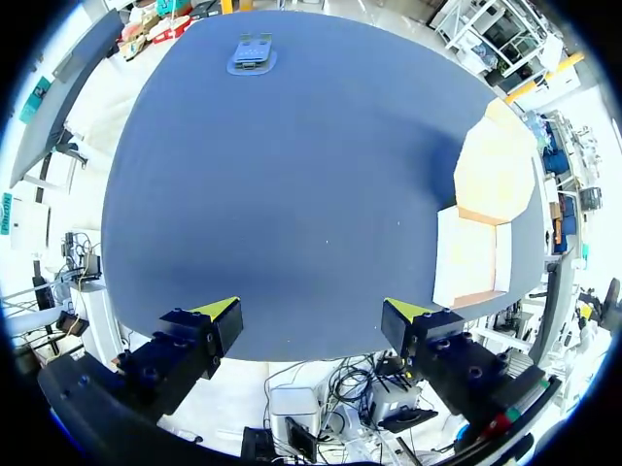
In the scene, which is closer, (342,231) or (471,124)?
(342,231)

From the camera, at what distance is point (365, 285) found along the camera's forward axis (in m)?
0.247

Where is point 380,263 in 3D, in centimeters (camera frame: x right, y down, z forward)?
(8.8, 4.6, 25.2)

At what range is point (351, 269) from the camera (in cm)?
24.6

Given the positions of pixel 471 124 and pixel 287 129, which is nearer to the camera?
pixel 287 129

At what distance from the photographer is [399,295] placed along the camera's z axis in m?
0.253

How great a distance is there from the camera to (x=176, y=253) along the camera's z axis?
0.703 feet

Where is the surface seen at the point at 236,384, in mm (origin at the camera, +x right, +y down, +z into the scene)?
(-439, 909, 868)

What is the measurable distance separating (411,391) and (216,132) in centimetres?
128.9

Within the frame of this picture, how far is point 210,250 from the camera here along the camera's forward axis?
0.222 metres

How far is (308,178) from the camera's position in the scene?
247 millimetres

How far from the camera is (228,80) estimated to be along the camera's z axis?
0.794ft

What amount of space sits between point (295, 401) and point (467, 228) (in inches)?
39.12

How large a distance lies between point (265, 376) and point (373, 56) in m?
1.357

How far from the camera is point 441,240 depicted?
0.260m

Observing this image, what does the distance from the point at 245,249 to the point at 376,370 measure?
108.0 cm

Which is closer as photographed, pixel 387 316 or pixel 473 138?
pixel 387 316
